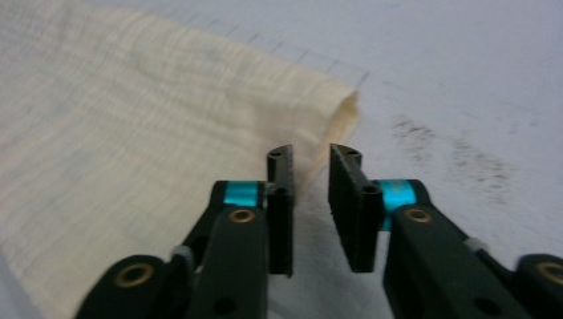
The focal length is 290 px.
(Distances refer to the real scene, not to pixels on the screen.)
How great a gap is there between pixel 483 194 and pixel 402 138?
0.038m

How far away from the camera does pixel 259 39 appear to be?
0.185 m

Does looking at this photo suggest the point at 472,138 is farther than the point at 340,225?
Yes

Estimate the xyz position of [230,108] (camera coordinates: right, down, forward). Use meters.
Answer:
(-0.026, -0.027, 0.148)

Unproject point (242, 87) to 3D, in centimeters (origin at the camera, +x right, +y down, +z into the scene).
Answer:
(-2.1, -3.9, 15.5)

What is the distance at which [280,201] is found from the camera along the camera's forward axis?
0.237 feet

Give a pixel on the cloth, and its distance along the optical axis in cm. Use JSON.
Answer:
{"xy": [133, 120], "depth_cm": 16.1}

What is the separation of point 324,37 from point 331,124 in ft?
0.259

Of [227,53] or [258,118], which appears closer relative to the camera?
[258,118]

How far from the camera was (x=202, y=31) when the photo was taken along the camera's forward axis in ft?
0.612

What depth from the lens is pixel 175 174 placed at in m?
0.137

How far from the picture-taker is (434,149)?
125 millimetres

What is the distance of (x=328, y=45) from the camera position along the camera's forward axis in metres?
0.172

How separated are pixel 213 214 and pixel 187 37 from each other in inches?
5.96

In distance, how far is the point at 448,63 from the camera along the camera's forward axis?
0.152 meters

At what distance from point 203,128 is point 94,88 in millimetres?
93

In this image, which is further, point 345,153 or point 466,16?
point 466,16

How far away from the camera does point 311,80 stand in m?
0.141
